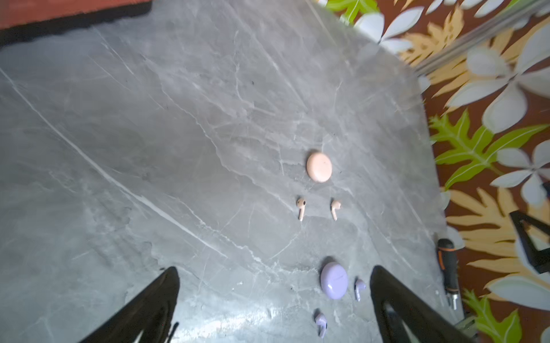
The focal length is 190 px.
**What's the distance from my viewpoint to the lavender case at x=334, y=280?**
Roughly 11.7 in

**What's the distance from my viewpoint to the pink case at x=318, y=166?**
Roughly 13.2 in

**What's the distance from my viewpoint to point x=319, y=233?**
Roughly 12.9 in

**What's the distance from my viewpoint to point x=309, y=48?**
Roughly 16.1 in

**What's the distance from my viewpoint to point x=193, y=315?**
Roughly 8.5 in

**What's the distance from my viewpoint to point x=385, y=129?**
Roughly 19.6 in

